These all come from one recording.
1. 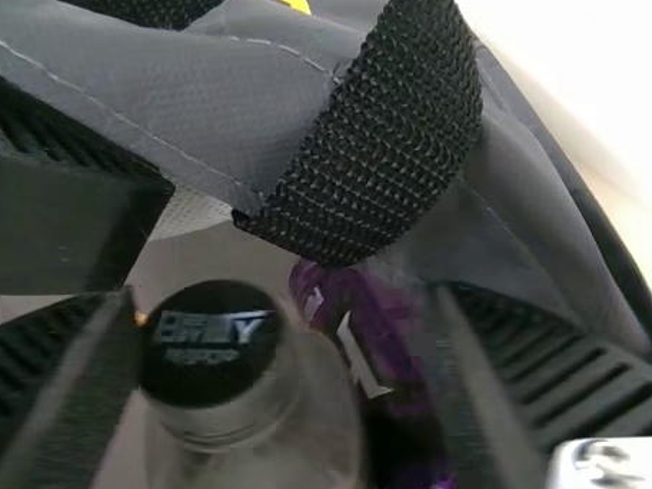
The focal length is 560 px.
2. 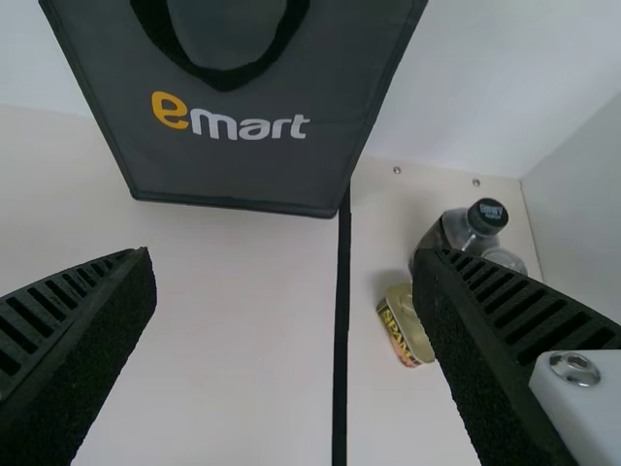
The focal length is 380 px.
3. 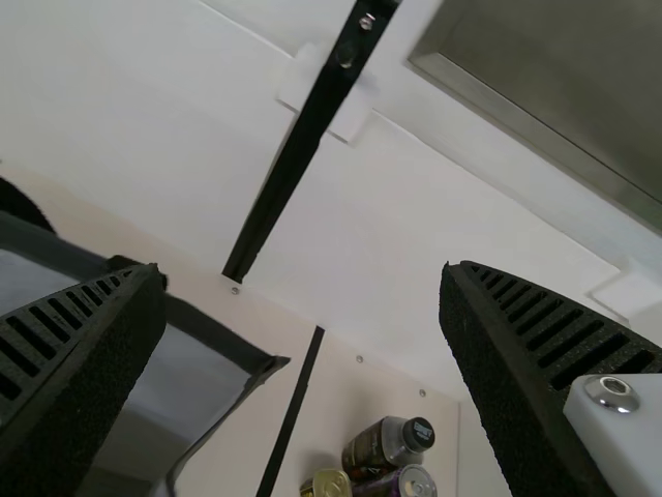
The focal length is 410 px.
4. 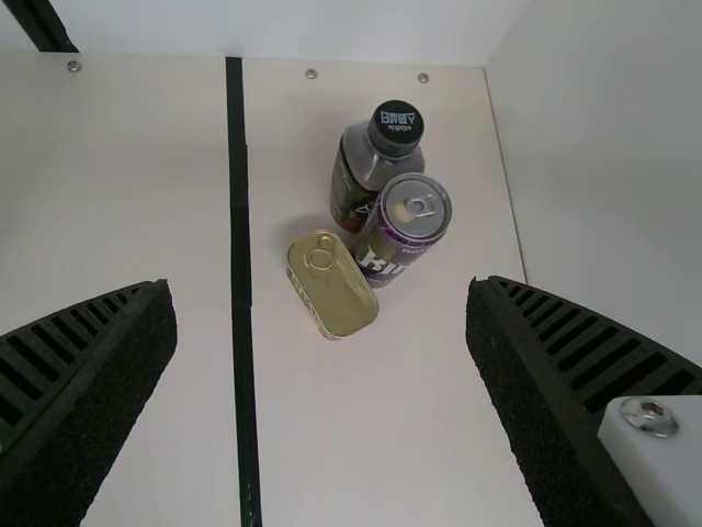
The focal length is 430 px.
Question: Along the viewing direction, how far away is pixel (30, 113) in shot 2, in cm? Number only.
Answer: 57.5

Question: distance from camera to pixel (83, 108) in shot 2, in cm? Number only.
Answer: 57.4

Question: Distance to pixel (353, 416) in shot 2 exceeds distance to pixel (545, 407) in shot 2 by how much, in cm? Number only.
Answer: 38.8

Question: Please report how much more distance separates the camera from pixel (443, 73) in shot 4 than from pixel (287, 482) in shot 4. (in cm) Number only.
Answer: 15.6

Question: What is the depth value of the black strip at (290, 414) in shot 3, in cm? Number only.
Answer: 62.3

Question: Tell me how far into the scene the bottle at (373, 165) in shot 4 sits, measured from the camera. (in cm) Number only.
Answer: 34.0

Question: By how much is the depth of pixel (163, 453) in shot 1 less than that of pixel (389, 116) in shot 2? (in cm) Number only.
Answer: 40.0

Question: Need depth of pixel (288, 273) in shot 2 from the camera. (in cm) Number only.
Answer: 51.9

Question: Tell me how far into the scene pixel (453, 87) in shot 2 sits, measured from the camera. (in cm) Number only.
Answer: 50.7

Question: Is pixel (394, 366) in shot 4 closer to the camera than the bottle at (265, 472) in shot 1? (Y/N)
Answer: N

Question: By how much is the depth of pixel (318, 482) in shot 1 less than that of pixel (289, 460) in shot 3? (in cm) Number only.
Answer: 42.3

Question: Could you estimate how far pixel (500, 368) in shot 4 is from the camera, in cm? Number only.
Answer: 9.3

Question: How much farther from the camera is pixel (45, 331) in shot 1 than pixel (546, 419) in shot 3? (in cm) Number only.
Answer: 3.6

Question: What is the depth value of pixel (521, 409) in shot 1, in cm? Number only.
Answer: 7.8

